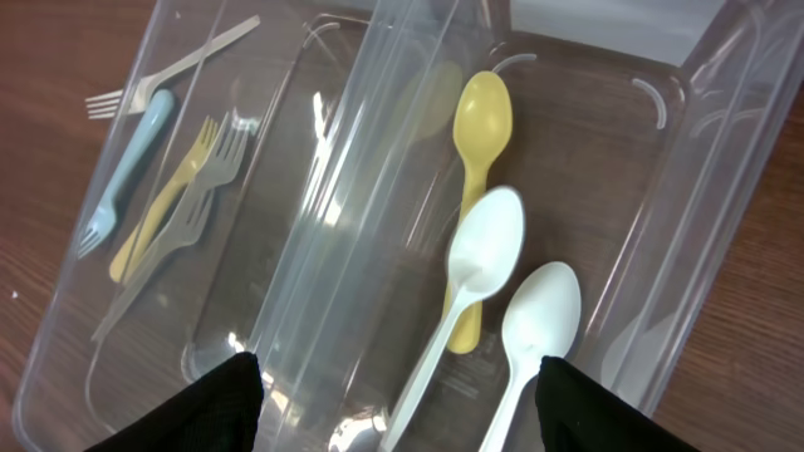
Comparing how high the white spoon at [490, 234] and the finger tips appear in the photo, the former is higher.
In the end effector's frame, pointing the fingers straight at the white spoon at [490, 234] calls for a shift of 48 millimeters to the right and 23 millimeters down.
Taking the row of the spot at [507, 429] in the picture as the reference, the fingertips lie above it.
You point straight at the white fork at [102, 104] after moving 269 millimeters to the left and 19 millimeters up.
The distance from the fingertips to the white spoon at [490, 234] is 135 millimeters.
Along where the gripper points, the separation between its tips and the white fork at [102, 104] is 303 millimeters.
